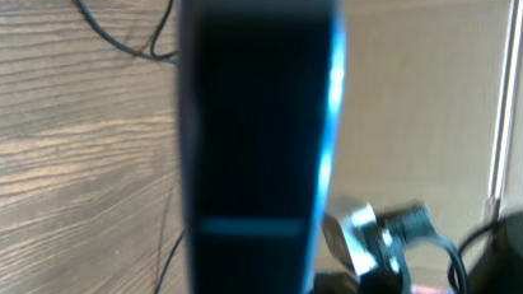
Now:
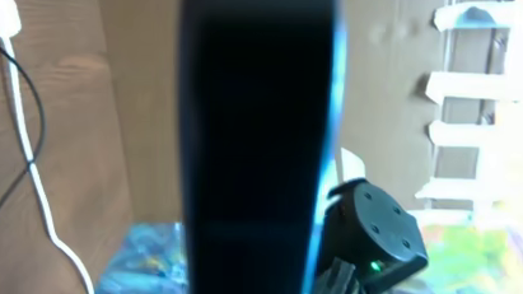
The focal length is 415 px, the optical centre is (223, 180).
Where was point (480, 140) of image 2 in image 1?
out of view
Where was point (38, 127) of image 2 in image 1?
hidden
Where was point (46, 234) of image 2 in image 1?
hidden
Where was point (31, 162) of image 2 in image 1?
hidden
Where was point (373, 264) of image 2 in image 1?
moved
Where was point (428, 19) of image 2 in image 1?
out of view
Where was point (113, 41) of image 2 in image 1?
hidden
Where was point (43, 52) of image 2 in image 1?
hidden
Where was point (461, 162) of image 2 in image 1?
out of view
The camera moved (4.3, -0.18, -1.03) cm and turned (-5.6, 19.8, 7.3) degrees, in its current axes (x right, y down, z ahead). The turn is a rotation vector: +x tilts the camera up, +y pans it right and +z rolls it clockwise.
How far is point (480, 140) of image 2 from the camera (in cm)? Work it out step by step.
Same point in image 1: out of view, so can't triangulate
Estimated depth ≈ 95.6 cm
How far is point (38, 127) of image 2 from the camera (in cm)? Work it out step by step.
Same point in image 1: hidden, so can't triangulate
Estimated depth ≈ 62.4 cm
